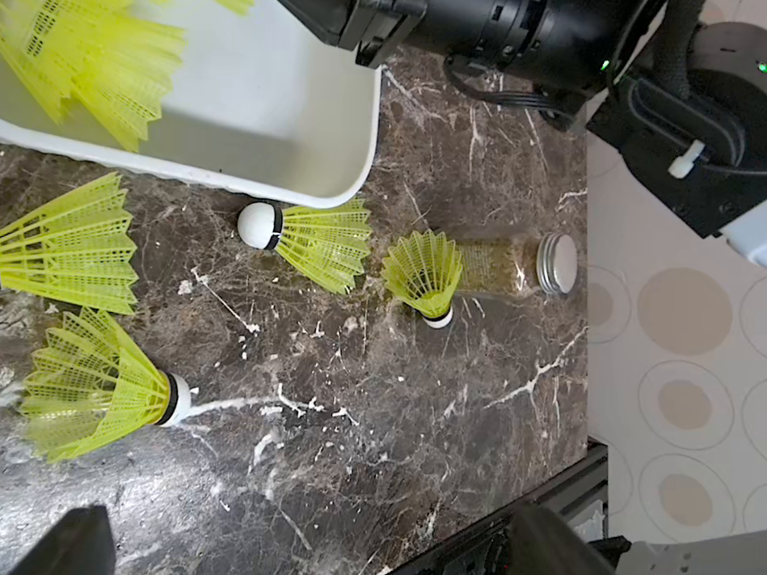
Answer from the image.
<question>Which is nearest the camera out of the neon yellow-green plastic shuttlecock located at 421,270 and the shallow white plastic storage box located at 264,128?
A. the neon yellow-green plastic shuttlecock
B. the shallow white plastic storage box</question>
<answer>B</answer>
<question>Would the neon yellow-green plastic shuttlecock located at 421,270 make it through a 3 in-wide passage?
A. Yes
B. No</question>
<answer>A</answer>
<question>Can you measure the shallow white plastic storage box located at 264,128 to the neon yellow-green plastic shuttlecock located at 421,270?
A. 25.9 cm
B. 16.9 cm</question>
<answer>B</answer>
